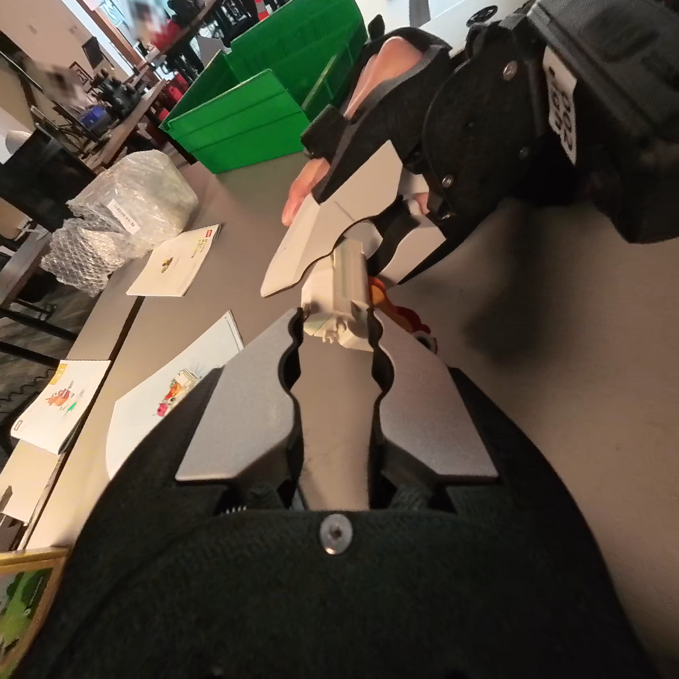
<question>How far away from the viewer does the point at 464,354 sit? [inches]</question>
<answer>Close to 7.4 inches.</answer>
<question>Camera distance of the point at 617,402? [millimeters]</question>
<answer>About 142 millimeters from the camera.</answer>
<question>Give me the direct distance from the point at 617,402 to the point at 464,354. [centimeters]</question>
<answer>About 7.5 centimeters, straight-line.</answer>
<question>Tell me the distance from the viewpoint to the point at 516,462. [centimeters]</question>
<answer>Approximately 6.6 centimeters.</answer>
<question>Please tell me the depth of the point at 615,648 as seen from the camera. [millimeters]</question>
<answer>41 millimeters.</answer>
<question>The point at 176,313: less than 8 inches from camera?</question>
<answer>No.</answer>
